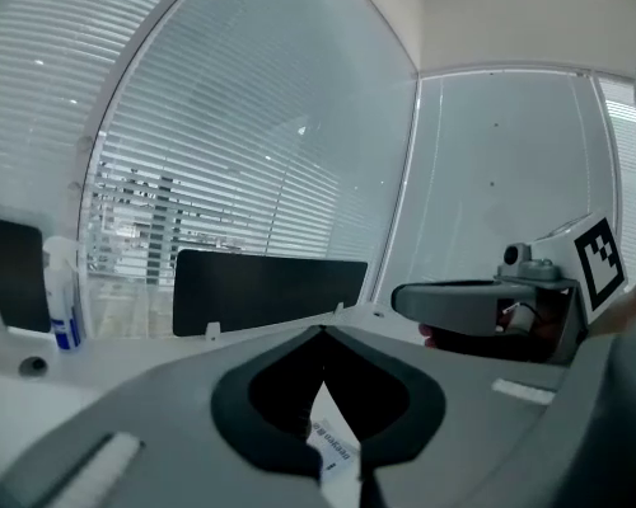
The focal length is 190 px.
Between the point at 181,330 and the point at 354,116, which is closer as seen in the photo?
the point at 181,330

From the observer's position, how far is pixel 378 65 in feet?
2.039

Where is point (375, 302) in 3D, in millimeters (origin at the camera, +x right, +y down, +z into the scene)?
(338, 292, 1093)

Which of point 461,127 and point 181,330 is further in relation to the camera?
point 461,127

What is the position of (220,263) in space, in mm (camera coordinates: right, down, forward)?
(-238, 26, 444)

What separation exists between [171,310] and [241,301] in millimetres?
183

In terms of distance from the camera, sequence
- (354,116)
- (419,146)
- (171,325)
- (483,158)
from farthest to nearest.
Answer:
(419,146) > (483,158) > (354,116) > (171,325)

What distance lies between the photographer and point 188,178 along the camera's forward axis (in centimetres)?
36.4

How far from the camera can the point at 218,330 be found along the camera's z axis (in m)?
0.482

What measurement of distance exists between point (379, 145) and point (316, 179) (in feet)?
1.399

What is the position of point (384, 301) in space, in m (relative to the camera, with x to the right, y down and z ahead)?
(0.388, 0.284, 1.081)

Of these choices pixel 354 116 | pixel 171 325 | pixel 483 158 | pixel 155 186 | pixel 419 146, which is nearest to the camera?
pixel 155 186

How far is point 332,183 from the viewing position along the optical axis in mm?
653

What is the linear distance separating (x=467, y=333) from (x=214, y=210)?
50.1 cm

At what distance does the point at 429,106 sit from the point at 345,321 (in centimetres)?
130.7

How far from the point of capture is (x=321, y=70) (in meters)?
0.470

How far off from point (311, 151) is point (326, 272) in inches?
16.97

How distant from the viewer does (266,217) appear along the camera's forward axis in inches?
20.70

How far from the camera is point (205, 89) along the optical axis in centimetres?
30.9

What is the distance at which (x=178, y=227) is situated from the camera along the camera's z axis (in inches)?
15.02

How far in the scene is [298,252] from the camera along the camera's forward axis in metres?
0.634

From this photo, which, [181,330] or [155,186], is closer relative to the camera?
[155,186]

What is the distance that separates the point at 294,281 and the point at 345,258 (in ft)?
0.933
